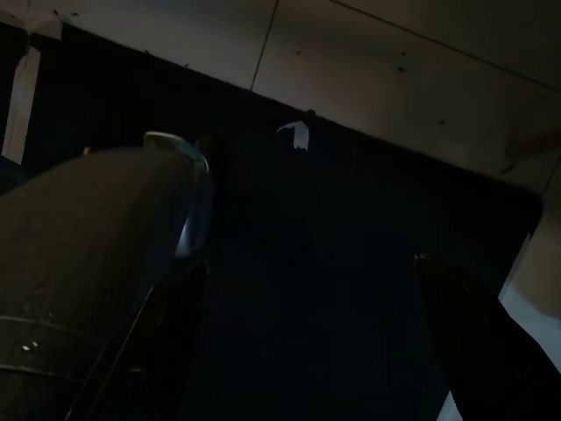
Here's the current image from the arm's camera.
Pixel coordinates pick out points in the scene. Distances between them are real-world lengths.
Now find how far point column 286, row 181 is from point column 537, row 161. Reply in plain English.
The distance separating point column 537, row 161 and point column 286, row 181 is roughly 43.0 centimeters.
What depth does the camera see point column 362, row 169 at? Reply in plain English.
The estimated depth of point column 362, row 169 from the camera is 60.7 centimeters.
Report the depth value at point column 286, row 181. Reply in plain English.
The depth of point column 286, row 181 is 61.0 centimeters.
